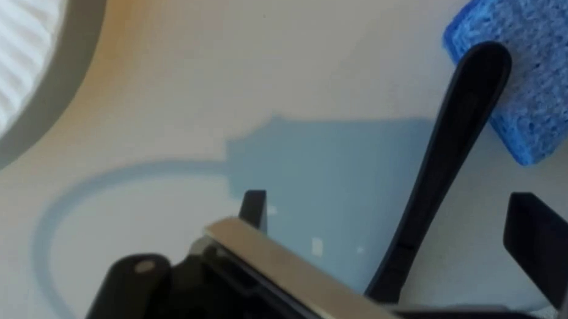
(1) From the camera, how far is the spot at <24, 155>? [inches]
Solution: It's 7.6 in away.
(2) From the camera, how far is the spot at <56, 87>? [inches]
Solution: It's 7.0 in away.
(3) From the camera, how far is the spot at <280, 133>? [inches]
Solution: It's 7.4 in away.
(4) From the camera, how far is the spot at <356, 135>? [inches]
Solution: It's 7.4 in away.
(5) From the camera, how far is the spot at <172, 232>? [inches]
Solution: It's 8.1 in away.
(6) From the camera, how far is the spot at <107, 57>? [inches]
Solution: It's 7.0 in away.
